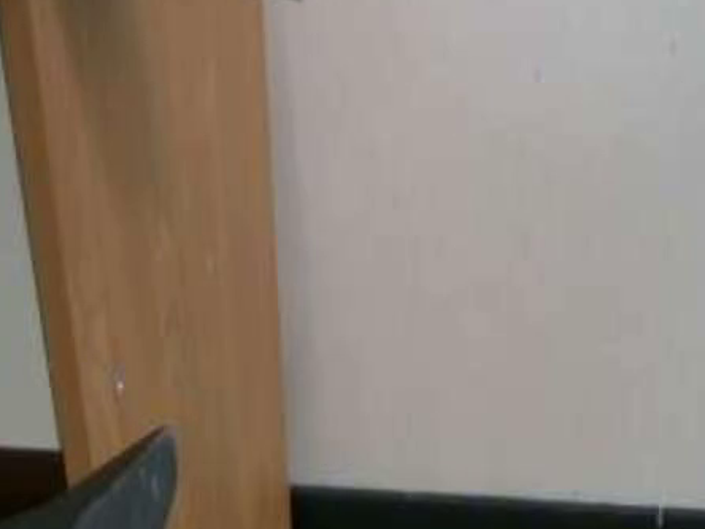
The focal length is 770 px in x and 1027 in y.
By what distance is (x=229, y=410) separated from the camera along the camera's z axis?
533mm

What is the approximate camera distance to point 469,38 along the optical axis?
2.087 feet

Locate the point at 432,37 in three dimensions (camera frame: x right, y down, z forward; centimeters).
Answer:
(6.8, -13.9, 63.9)

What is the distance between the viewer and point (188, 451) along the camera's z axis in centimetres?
45.5

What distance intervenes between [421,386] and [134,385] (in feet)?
1.25

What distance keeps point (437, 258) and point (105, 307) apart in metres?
0.38

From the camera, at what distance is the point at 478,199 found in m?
0.67

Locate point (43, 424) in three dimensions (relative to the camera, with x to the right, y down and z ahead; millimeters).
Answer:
(-135, 53, 352)

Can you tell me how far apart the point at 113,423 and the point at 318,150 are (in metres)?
0.35

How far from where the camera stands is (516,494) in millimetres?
742

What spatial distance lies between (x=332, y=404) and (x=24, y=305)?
42.6 centimetres

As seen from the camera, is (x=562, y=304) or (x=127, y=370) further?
(x=562, y=304)

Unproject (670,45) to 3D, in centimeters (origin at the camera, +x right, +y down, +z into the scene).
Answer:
(26.0, -13.4, 61.6)

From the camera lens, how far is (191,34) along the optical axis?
0.46 meters

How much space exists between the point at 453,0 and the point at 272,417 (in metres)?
0.29

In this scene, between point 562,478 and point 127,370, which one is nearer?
point 127,370

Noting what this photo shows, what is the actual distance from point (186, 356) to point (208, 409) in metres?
0.05

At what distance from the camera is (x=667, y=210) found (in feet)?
2.13

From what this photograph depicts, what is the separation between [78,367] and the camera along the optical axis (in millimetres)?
336

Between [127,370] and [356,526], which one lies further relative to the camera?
[356,526]

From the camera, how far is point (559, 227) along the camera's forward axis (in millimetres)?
666
